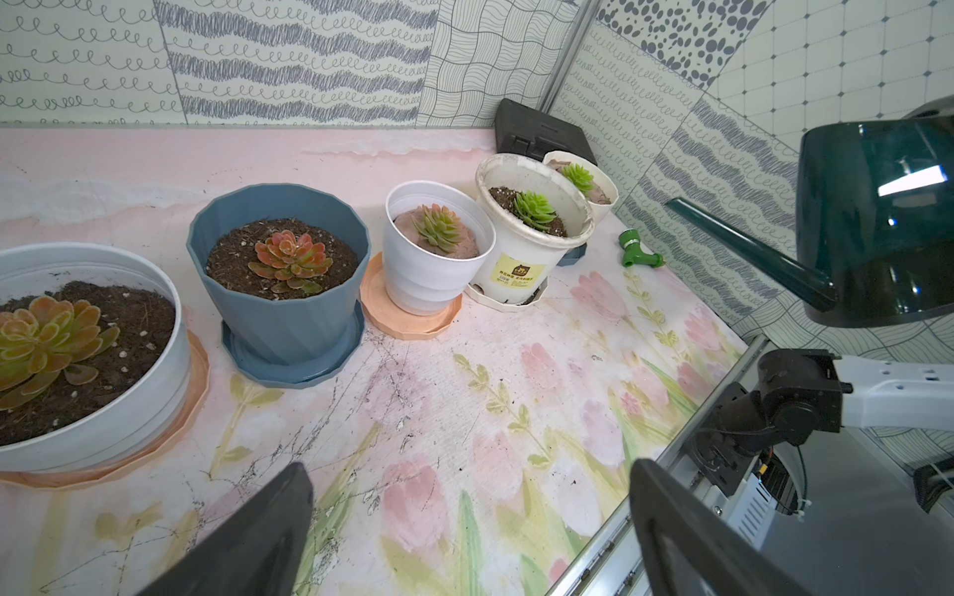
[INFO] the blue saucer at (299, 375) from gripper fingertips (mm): 300
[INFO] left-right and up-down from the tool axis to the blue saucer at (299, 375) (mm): left by 173, down by 137
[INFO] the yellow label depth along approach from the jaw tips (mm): 341
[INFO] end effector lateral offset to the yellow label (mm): right by 59
